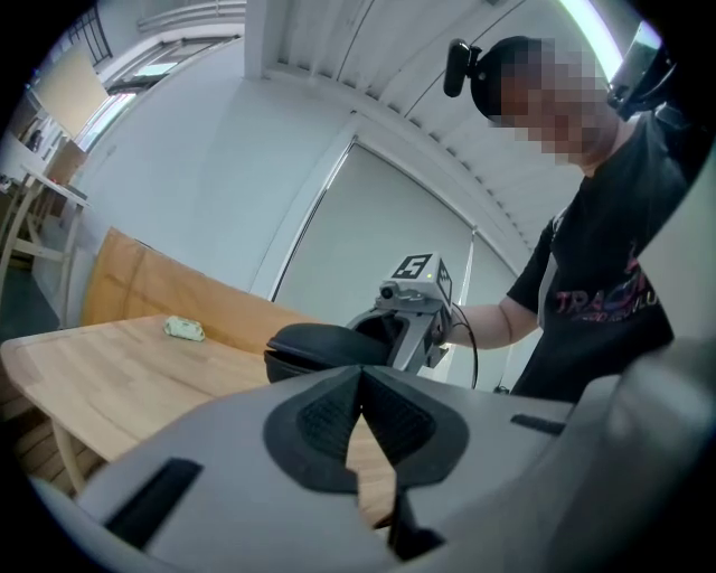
**Please tell me the depth of the point at (421, 313) as seen from the camera. Reply in plain English.**
20.0 cm or so.

**depth check: the point at (371, 160) vs the point at (224, 282), which is farther
Reply in plain English.**
The point at (371, 160) is the farther one.

**Checking: how far is the point at (371, 160) from the point at (338, 287)? Reply in plain English.**
The distance is about 123.4 cm.

**Give me the range from the camera to the point at (422, 320). Reply in plain English.**
The depth is 18.8 cm.

**What depth would a depth sensor at the camera report for the point at (338, 287)? Reply in plain English.**
Depth: 113.0 cm.

**What's the depth to the point at (349, 182)? Reply in plain English.**
That's 123.9 cm.

